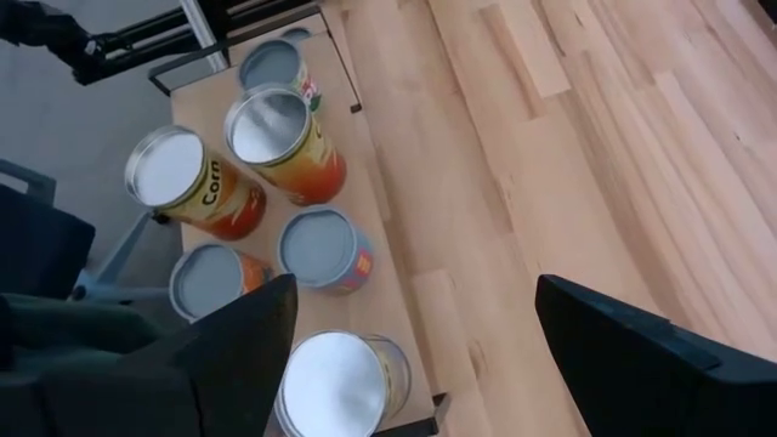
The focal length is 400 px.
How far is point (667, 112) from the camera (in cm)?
48.7
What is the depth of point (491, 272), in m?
0.469
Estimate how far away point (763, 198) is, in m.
0.438
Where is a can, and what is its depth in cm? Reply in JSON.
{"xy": [182, 181], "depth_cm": 29.3}
